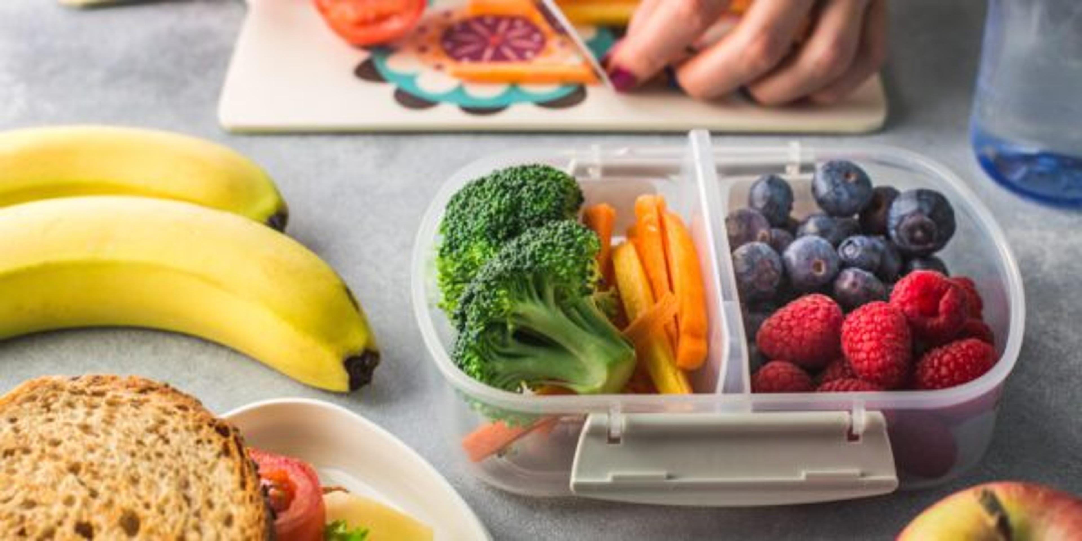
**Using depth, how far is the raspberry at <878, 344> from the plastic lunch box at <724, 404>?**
The distance is about 1.9 inches.

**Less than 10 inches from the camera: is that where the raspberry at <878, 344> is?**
No.

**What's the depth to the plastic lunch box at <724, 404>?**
I'd say 23.5 inches.

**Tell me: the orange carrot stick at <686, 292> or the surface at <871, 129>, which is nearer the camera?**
The orange carrot stick at <686, 292> sits closer.

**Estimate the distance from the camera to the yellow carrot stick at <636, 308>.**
Roughly 24.7 inches from the viewpoint.

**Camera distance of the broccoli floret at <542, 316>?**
I'd estimate 23.6 inches.

